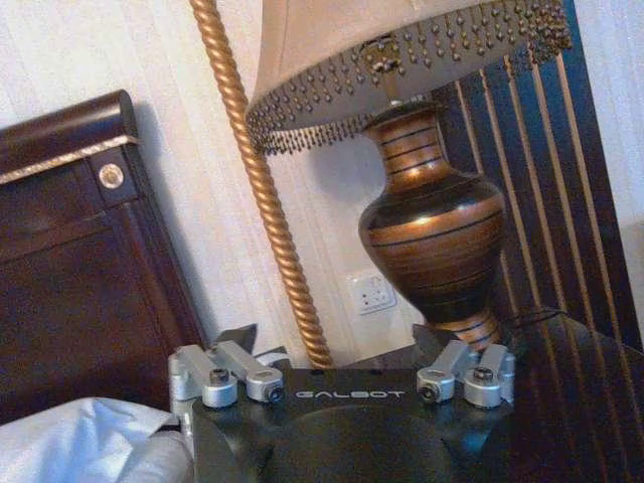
Which is at a greater distance from the camera, the lamp located at (435, 226) or the surface at (570, 339)?
surface at (570, 339)
the depth at the surface at (94, 181)? Use m.
0.697
Please determine how far apart the surface at (137, 21) and the lamp located at (435, 226) are. Use m.
0.663
The surface at (570, 339) is how far from the surface at (452, 283)? Use m.
0.251
Of the two, the surface at (452, 283) and the surface at (153, 236), which is closest to the camera?
surface at (452, 283)
